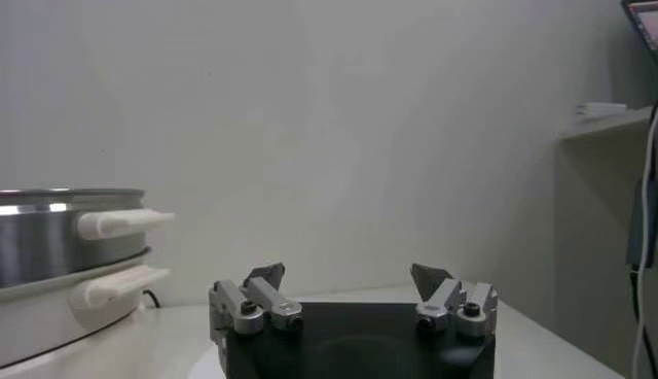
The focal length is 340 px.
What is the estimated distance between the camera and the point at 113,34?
0.682 metres

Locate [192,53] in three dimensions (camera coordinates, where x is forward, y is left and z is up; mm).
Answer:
(681, 285, 280)

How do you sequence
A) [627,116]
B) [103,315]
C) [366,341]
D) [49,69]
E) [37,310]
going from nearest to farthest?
[366,341], [37,310], [103,315], [627,116], [49,69]

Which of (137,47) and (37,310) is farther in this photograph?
(137,47)

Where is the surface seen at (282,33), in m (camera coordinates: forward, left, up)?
(0.682, 0.103, 0.319)

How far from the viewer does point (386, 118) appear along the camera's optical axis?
0.681 meters

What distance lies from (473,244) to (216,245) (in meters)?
0.520

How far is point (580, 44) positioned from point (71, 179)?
1.081 meters

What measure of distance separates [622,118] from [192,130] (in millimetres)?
771

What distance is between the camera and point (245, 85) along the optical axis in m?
0.680

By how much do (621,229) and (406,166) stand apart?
0.466 metres

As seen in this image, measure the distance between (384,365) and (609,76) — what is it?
0.852m

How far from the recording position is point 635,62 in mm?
694

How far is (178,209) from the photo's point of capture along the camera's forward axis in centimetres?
67.6

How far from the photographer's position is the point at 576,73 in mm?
691

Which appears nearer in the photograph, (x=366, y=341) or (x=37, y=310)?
(x=366, y=341)

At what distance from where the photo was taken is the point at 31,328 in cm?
26.3

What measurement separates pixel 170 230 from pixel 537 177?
75.5 cm

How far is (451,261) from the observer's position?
2.235ft

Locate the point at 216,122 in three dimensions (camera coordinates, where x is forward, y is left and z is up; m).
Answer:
(0.678, 0.235, 0.139)

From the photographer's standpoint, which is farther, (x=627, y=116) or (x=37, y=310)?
(x=627, y=116)

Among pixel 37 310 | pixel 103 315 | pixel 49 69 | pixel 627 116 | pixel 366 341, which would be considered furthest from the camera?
pixel 49 69

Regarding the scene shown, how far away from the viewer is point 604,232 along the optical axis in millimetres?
689
